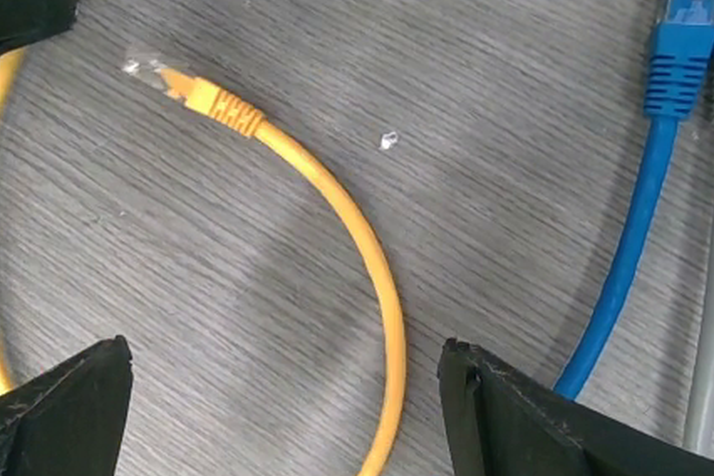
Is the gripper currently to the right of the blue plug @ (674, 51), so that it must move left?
No.
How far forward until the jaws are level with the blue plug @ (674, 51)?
About 2.4 inches.
